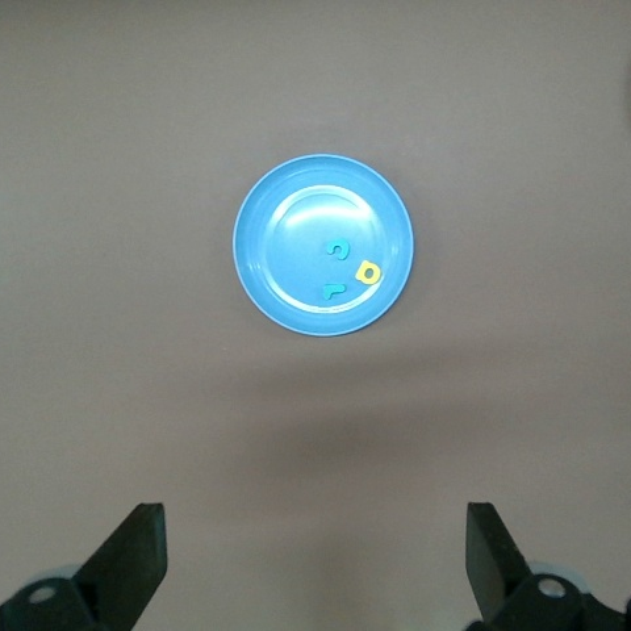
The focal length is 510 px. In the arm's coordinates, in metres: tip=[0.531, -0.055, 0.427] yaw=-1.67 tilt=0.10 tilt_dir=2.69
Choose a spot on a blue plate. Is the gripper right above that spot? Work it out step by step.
Blue plate: at (324, 230)
Spot straight below the gripper: (353, 309)
Offset right in the image ≈ -0.032 m
Offset up in the image ≈ 0.089 m
Image right, in the arm's axes = (cos(yaw), sin(yaw)) = (cos(-1.67), sin(-1.67)) = (-0.099, -0.995)
Image up, in the arm's axes = (-sin(yaw), cos(yaw)) = (0.995, -0.099)
Move = offset right × image right + offset up × image up = -0.032 × (-0.099, -0.995) + 0.089 × (0.995, -0.099) = (0.092, 0.023) m
Target = tip + move = (0.531, -0.055) + (0.092, 0.023) = (0.623, -0.032) m
Length of the move = √(0.092² + 0.023²) = 0.095 m
Lined up (within 0.02 m)? 0.095 ≥ 0.02, so no
